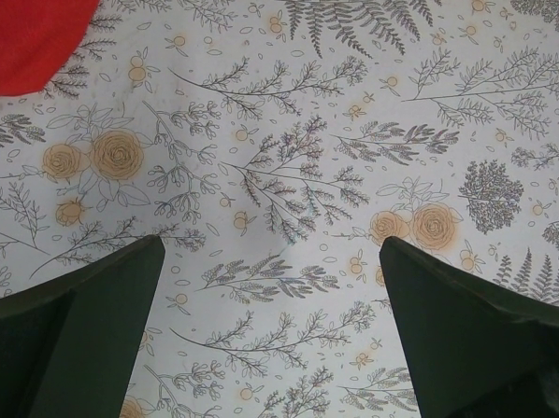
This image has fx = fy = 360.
In the photo, the red cloth at pixel (35, 12) is found to the left of the gripper.
The axial distance from the jaws to the red cloth at pixel (35, 12) is 7.0 inches.
